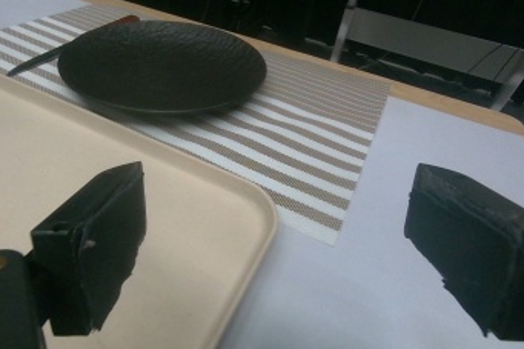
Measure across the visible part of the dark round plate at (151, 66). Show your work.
Physical size: about 20.1 cm
Edge pixels: (59, 67), (265, 67)
Size in the image = 265 - 59 = 206 px
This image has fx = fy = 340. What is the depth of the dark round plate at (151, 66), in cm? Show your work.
Depth = focal length * physical size / size in the image = 340 * 20.1 / 206 = 33.2 cm
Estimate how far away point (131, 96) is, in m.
0.31
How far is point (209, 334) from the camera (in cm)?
16.6
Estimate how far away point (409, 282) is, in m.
0.21
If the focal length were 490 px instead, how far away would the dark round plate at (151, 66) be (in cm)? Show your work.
Depth = focal length * physical size / size in the image = 490 * 20.1 / 206 = 47.8 cm
